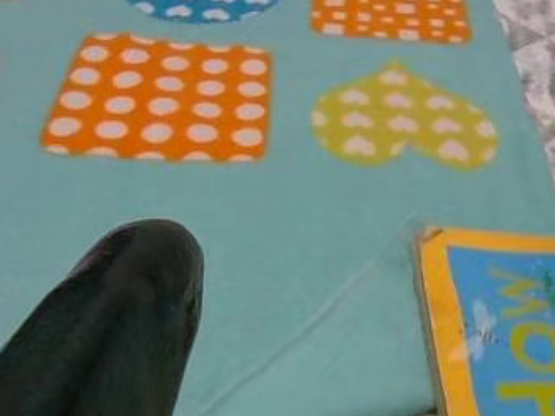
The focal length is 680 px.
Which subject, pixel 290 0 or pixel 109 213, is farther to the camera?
pixel 290 0

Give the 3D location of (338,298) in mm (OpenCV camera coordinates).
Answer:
(32, 46, 343)

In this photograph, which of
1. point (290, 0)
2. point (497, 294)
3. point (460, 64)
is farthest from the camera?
point (290, 0)

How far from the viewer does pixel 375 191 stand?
407 millimetres

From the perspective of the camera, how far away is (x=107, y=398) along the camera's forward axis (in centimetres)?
6.9

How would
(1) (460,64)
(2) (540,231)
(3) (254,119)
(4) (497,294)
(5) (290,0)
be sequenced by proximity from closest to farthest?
1. (4) (497,294)
2. (2) (540,231)
3. (3) (254,119)
4. (1) (460,64)
5. (5) (290,0)

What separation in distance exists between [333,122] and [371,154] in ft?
0.130

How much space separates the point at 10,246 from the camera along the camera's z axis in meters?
0.367

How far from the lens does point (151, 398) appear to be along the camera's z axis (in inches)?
3.29

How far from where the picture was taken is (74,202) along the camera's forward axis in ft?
1.288

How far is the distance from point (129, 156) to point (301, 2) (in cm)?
23.7

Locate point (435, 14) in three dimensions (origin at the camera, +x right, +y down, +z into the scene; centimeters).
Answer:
(13.7, -16.7, 57.6)

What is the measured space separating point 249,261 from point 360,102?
169 mm

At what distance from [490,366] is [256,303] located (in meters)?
0.118

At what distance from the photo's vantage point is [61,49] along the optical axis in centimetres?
50.5

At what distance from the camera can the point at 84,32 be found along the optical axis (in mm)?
523

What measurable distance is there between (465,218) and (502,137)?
0.092 meters

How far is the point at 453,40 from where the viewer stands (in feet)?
1.786

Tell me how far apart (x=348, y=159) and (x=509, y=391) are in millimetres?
185

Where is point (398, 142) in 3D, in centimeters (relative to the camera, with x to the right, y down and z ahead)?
(8.1, -4.3, 44.3)

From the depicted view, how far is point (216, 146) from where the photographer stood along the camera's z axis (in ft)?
1.419

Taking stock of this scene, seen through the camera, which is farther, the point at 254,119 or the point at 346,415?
the point at 254,119

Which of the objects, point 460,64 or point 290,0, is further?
point 290,0
